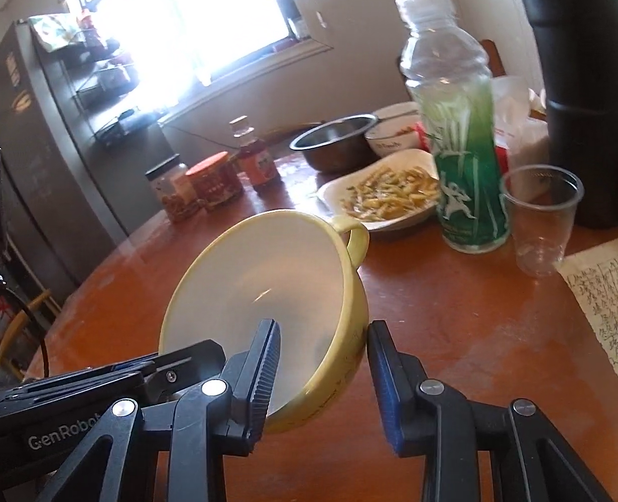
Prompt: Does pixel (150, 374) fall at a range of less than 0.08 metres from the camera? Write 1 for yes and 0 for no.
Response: 0

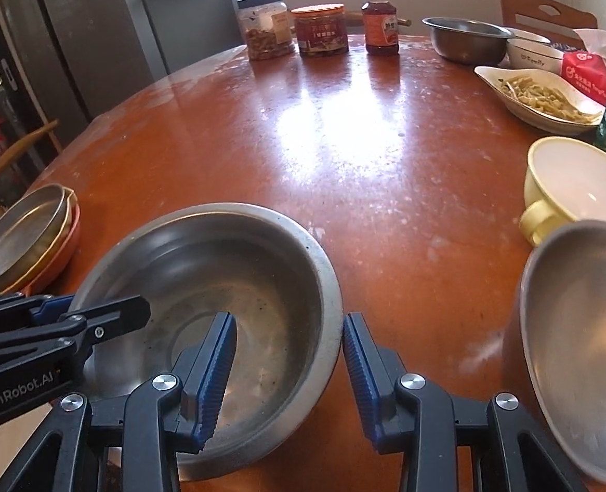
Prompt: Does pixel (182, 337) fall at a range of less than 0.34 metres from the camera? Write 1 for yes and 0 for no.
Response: 1

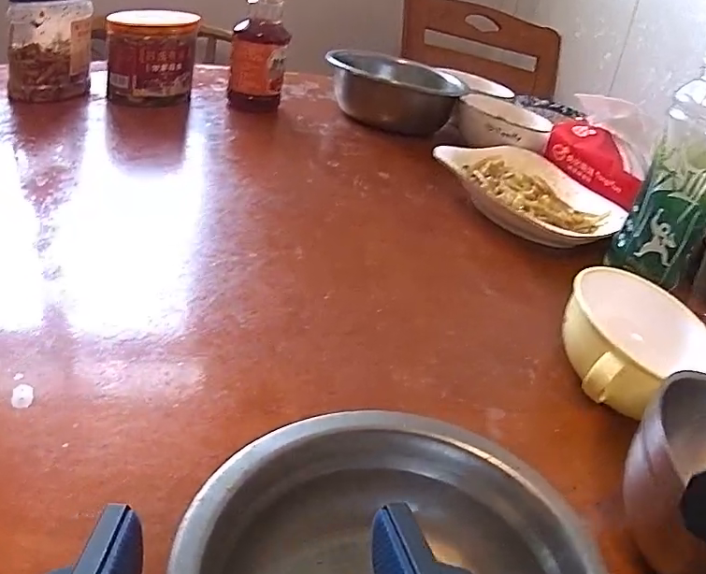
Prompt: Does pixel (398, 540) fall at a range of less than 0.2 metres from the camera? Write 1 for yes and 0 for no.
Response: 1

